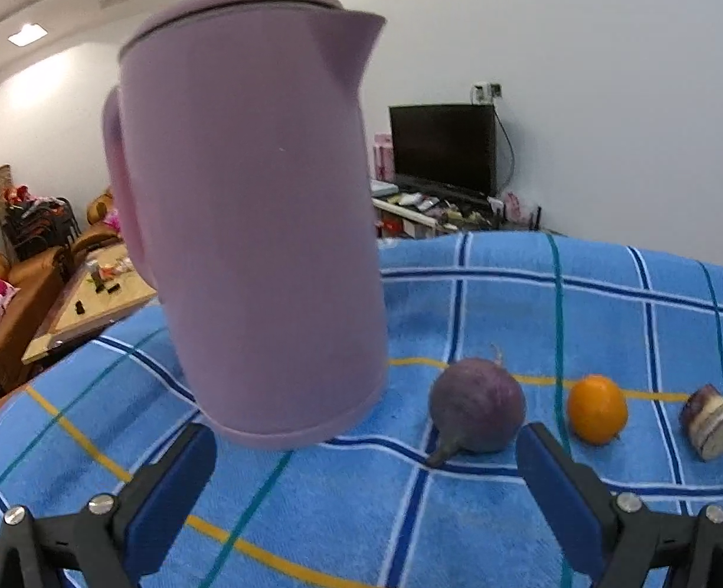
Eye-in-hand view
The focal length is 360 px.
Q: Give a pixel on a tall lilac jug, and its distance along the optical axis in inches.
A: (x=258, y=215), 5.5 inches
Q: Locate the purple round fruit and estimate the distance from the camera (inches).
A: (x=477, y=407), 6.1 inches
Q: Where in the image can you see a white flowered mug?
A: This photo doesn't show any white flowered mug.
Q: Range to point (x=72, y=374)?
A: It's about 8.3 inches away.
